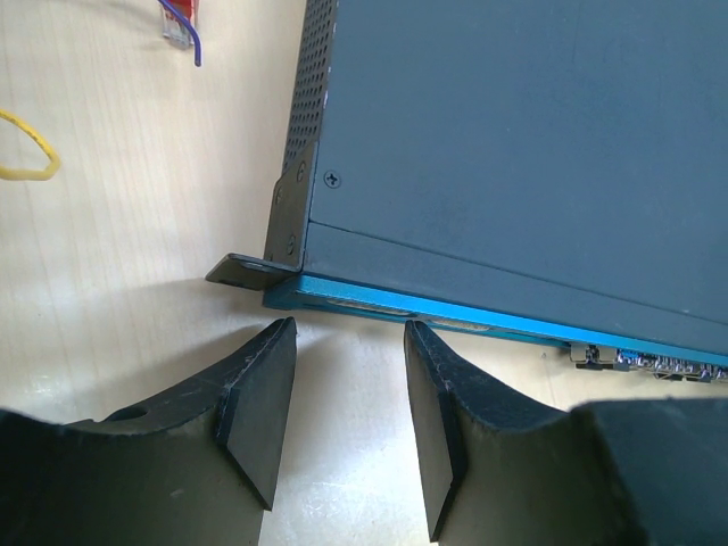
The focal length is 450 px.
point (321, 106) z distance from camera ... 14.1 cm
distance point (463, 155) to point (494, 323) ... 6.1 cm
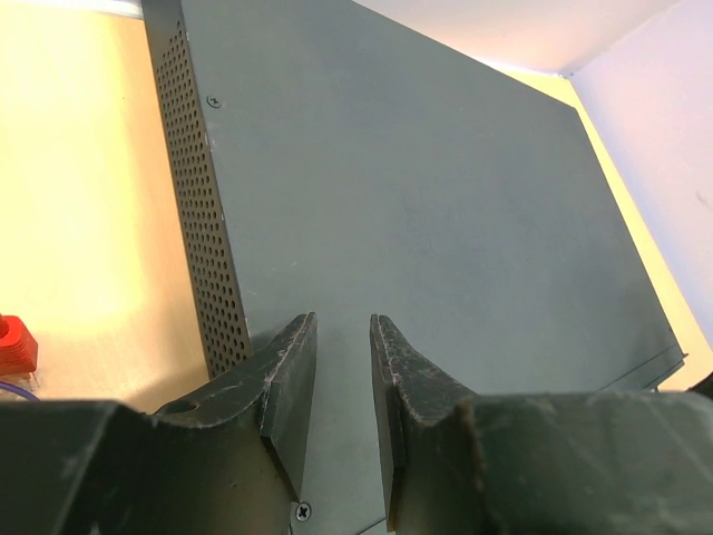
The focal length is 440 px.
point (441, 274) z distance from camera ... 22.6 cm
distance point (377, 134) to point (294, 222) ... 8.2 cm
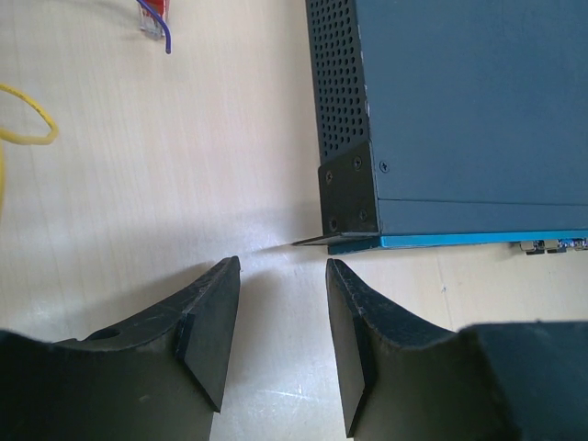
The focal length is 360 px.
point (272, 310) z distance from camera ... 16.7 cm
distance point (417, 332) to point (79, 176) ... 13.5 cm
